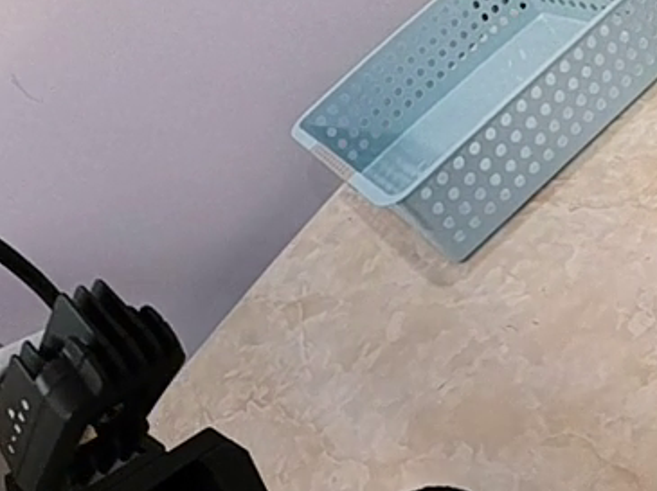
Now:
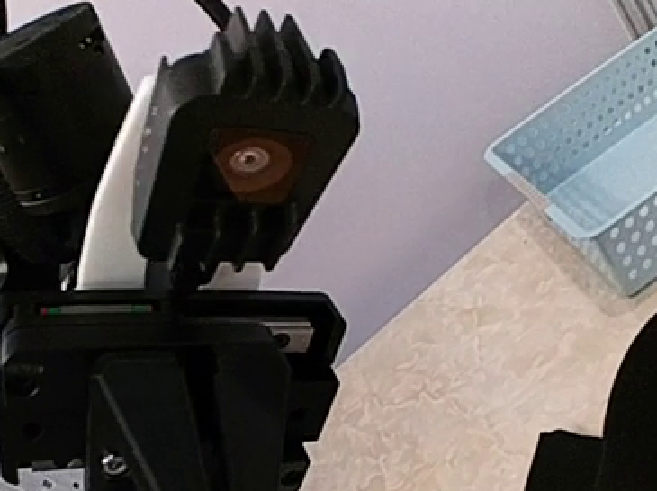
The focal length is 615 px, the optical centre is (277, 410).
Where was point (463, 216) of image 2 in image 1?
[286, 201]
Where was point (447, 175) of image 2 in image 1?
[261, 160]
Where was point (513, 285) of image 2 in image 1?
[338, 268]
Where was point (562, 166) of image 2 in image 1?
[384, 130]
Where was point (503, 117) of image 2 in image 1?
[316, 89]
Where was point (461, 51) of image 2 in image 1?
[260, 24]
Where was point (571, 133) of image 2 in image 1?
[389, 94]
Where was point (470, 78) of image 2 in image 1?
[273, 52]
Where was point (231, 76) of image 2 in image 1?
moved
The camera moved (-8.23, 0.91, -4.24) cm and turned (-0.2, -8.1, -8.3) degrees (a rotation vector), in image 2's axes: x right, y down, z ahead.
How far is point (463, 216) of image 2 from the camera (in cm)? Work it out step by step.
Same point in image 1: (286, 201)
Lens distortion: too large to triangulate
Depth by eye ~ 64.2 cm
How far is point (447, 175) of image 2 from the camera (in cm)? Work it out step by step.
Same point in image 1: (261, 160)
Lens distortion: too large to triangulate
Depth by eye ~ 61.3 cm
